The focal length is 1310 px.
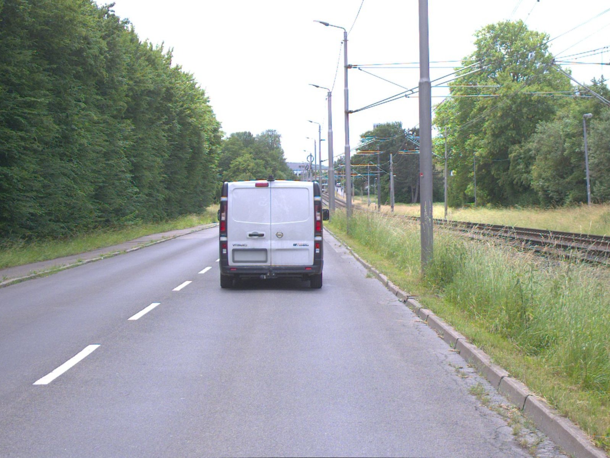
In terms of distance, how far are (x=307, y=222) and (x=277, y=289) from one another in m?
1.25

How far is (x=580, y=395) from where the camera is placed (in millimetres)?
9667

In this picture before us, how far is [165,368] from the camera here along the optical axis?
1184 cm

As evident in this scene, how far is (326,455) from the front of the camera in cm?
789

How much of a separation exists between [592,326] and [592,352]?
8.7 inches

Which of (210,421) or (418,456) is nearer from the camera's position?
(418,456)

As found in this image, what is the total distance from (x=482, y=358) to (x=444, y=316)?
4.02m

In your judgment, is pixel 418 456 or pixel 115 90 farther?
pixel 115 90

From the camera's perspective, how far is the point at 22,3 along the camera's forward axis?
40.4 meters

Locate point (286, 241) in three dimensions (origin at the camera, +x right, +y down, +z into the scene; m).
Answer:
(-0.31, 0.22, 22.20)

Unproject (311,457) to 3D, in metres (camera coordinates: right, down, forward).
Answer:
(0.04, 1.35, 7.78)

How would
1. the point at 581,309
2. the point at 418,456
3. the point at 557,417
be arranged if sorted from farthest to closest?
1. the point at 581,309
2. the point at 557,417
3. the point at 418,456

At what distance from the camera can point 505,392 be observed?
10.5 meters

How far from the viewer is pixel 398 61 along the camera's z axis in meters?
54.5

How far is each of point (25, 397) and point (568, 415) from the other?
160 inches

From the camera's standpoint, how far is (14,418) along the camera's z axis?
9.03 m

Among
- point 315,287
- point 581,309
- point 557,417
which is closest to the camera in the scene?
point 557,417

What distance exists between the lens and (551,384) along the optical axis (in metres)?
10.1

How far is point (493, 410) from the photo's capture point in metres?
9.72

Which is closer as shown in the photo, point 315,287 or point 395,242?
point 315,287

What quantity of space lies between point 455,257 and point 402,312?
323cm

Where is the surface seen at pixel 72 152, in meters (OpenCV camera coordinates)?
(-9.60, -3.15, 53.92)

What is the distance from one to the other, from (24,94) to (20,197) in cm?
342
